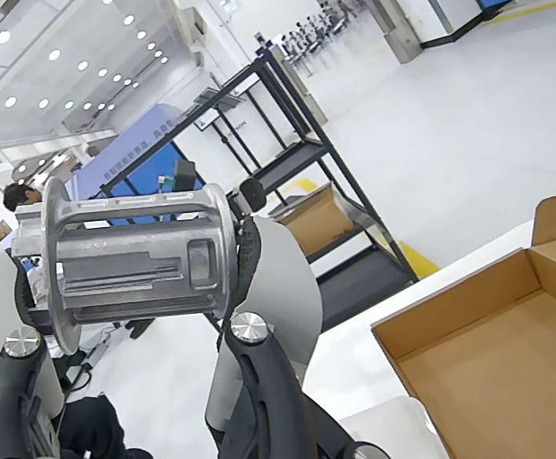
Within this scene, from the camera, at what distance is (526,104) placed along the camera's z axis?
97.32 inches

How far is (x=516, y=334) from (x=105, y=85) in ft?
18.424

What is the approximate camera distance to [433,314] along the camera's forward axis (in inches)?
22.89

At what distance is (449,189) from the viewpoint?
2188mm

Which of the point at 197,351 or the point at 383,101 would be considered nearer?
the point at 197,351

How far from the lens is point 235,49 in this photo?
5112 mm

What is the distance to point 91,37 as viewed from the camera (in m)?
4.847

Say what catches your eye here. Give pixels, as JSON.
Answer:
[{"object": "metal cylinder", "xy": [136, 262]}]

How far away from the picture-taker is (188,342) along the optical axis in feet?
7.914

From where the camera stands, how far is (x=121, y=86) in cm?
506.8

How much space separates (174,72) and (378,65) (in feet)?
8.740

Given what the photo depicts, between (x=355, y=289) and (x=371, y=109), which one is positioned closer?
(x=355, y=289)

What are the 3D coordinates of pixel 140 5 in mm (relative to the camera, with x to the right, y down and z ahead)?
(-1925, -3159, 5141)

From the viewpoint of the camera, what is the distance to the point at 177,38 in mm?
5509

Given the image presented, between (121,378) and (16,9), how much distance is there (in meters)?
3.947

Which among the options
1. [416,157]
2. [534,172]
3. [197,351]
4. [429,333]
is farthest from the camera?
[416,157]

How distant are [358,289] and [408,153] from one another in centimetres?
152.7

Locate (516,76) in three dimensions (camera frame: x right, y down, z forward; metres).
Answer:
(1.492, -0.958, 2.850)
